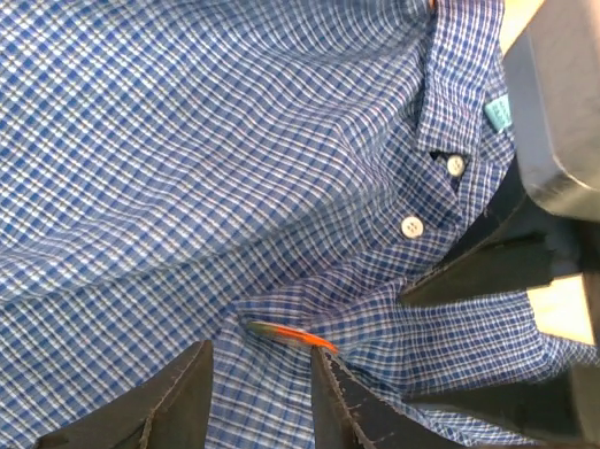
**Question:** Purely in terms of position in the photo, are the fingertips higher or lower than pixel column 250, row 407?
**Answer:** higher

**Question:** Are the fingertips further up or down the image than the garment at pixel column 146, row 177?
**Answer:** down

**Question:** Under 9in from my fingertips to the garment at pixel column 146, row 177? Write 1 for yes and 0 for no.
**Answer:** 1

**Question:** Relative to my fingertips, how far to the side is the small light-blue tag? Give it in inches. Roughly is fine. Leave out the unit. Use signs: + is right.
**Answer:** +6

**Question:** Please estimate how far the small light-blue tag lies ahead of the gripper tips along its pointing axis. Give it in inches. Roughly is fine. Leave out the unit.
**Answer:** 7

